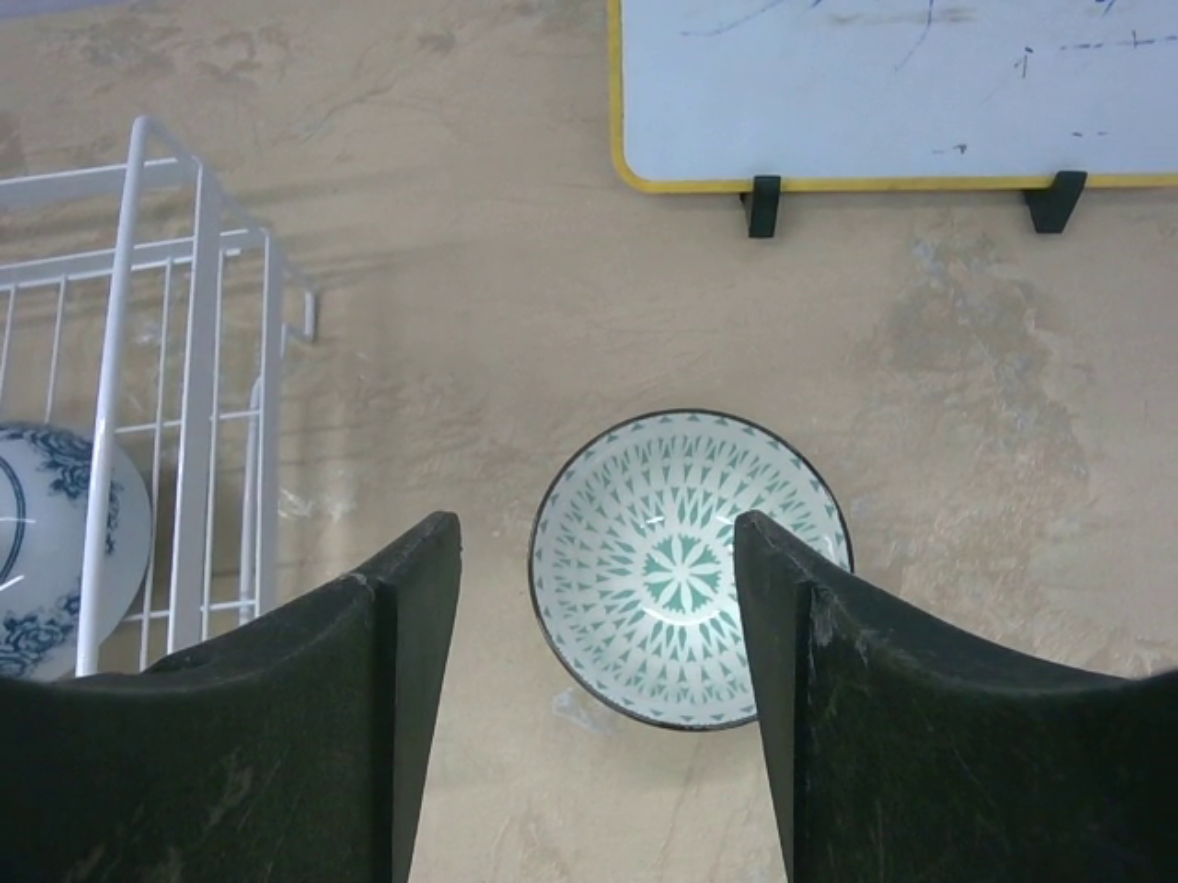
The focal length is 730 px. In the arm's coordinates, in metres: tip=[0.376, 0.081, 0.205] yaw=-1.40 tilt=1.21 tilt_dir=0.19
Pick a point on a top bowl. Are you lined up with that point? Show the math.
Top bowl: pixel (632, 534)
Where the gripper would land if lowered vertically: (628, 608)
Offset right in the image ≈ 0.002 m
Offset up in the image ≈ 0.030 m
Image right, in the arm's axes = (cos(yaw), sin(yaw)) = (cos(-1.40), sin(-1.40)) = (0.170, -0.985)
Image up, in the arm's axes = (-sin(yaw), cos(yaw)) = (0.985, 0.170)
Move = offset right × image right + offset up × image up = 0.002 × (0.170, -0.985) + 0.030 × (0.985, 0.170) = (0.030, 0.003) m
Target = tip + move = (0.376, 0.081) + (0.030, 0.003) = (0.406, 0.084) m
Length of the move = √(0.030² + 0.003²) = 0.030 m
Lined up (within 0.02 m)? 0.030 ≥ 0.02, so no
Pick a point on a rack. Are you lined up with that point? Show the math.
Rack: pixel (197, 422)
Where the gripper would land if lowered vertically: (628, 608)
Offset right in the image ≈ -0.151 m
Offset up in the image ≈ 0.060 m
Image right, in the arm's axes = (cos(yaw), sin(yaw)) = (cos(-1.40), sin(-1.40)) = (0.170, -0.985)
Image up, in the arm's axes = (-sin(yaw), cos(yaw)) = (0.985, 0.170)
Move = offset right × image right + offset up × image up = -0.151 × (0.170, -0.985) + 0.060 × (0.985, 0.170) = (0.033, 0.159) m
Target = tip + move = (0.376, 0.081) + (0.033, 0.159) = (0.409, 0.240) m
Length of the move = √(0.033² + 0.159²) = 0.162 m
Lined up (within 0.02 m)? 0.162 ≥ 0.02, so no
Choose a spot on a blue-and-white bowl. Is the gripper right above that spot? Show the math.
Blue-and-white bowl: pixel (43, 458)
Where the gripper would land if lowered vertically: (628, 608)
Offset right in the image ≈ -0.230 m
Offset up in the image ≈ 0.056 m
Image right, in the arm's axes = (cos(yaw), sin(yaw)) = (cos(-1.40), sin(-1.40)) = (0.170, -0.985)
Image up, in the arm's axes = (-sin(yaw), cos(yaw)) = (0.985, 0.170)
Move = offset right × image right + offset up × image up = -0.230 × (0.170, -0.985) + 0.056 × (0.985, 0.170) = (0.016, 0.236) m
Target = tip + move = (0.376, 0.081) + (0.016, 0.236) = (0.392, 0.317) m
Length of the move = √(0.016² + 0.236²) = 0.237 m
Lined up (within 0.02 m)? 0.237 ≥ 0.02, so no
